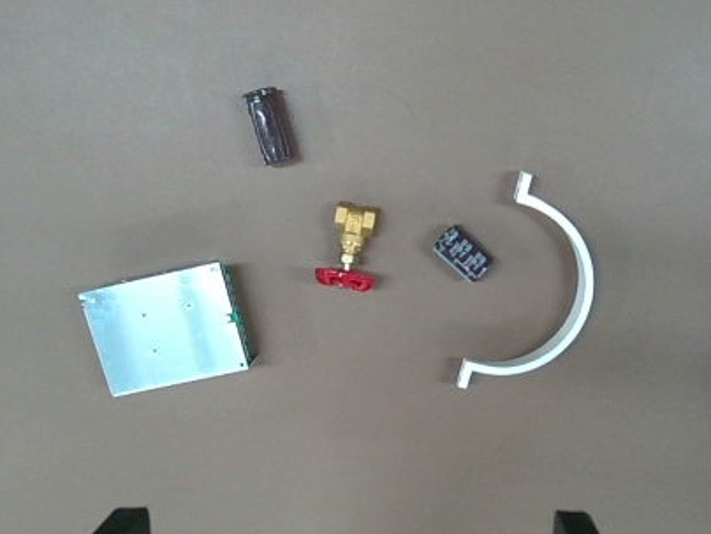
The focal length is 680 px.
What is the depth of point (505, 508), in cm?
66.5
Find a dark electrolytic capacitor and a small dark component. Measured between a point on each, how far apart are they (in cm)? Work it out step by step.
Dark electrolytic capacitor: at (266, 103), depth ~ 56.8 cm
Small dark component: at (456, 249), depth ~ 58.8 cm
Offset across the image ~ 20.0 cm
Depth offset = 58.8 - 56.8 = 2.0 cm
Distance = sqrt(offset across the image**2 + depth offset**2) = sqrt(20.0**2 + 2.0**2) = 20.1 cm
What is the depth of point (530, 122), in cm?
58.6
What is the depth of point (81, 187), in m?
0.607
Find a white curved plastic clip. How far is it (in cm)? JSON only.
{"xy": [551, 349], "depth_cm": 60.4}
